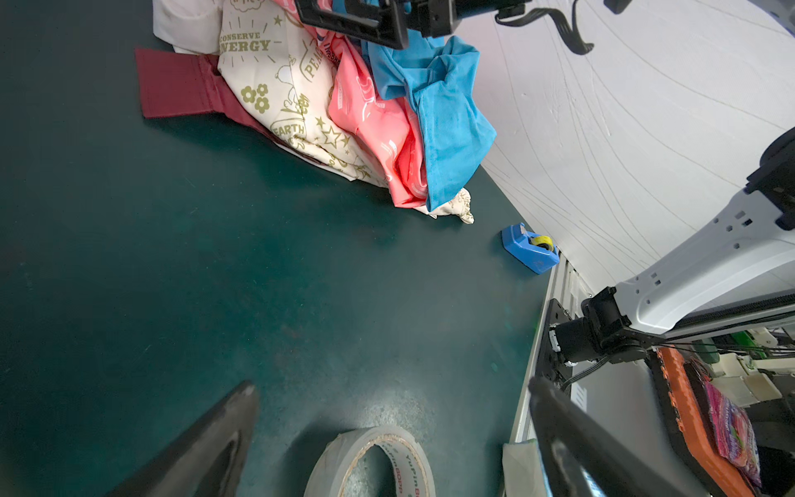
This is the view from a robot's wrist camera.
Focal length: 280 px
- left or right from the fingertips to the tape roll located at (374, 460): Left.
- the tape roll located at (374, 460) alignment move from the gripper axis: 0.02 m left; 0.19 m down.
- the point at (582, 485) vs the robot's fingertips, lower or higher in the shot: Lower.
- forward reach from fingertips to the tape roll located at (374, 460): 0.08 m.
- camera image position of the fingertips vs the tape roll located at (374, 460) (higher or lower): Higher.
